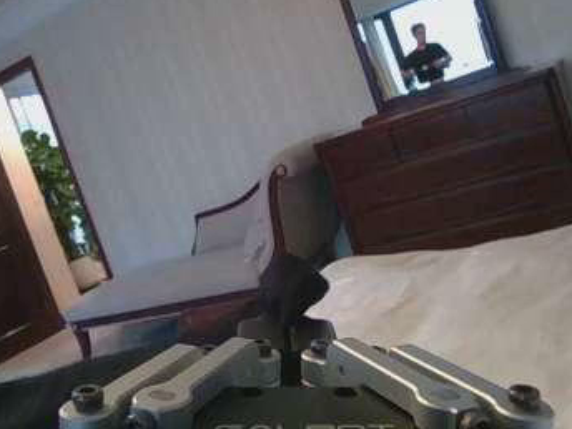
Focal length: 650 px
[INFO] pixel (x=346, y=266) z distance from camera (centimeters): 168.7
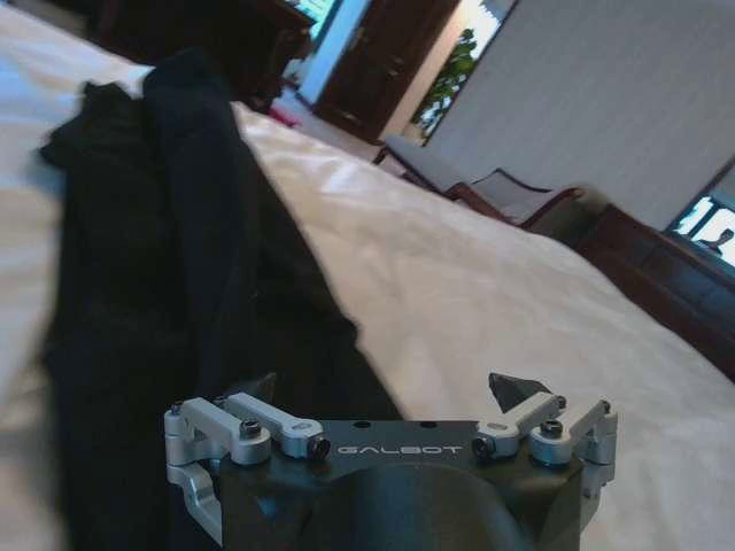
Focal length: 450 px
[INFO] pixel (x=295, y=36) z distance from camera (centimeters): 310.0
